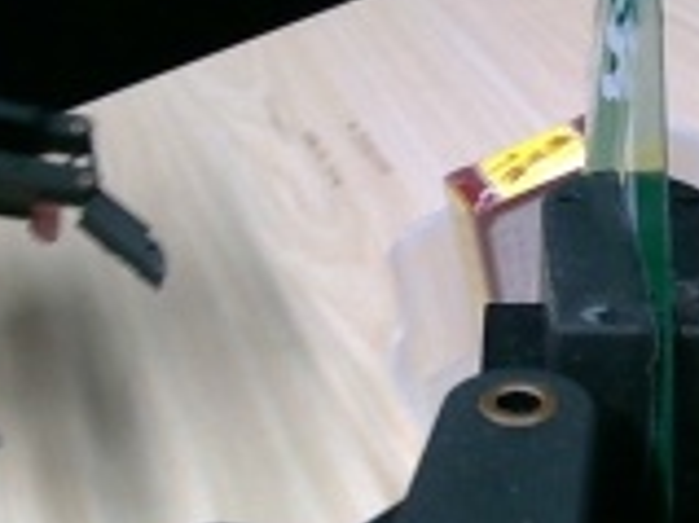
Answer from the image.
**Pixel (226, 98) is how far from the camera?
A) 58.6 cm B) 277.2 cm C) 98.4 cm D) 165.1 cm**
A) 58.6 cm

**Pixel (411, 208) is how far from the camera?
A) 27.2 cm B) 48.9 cm**
B) 48.9 cm

**Pixel (164, 366) is how far from the camera?
A) 173.9 cm B) 337.8 cm C) 46.1 cm D) 89.5 cm**
C) 46.1 cm

**Pixel (265, 235) is how far from the camera?
A) 74.9 cm B) 50.1 cm**
B) 50.1 cm

